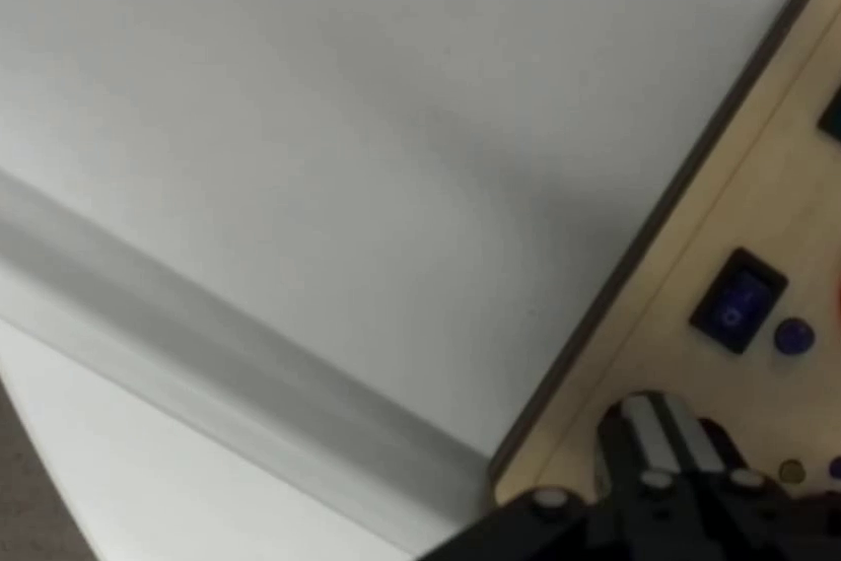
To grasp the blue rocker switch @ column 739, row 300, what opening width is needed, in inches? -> Approx. 0.6 in
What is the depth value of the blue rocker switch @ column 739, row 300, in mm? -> Approx. 171 mm
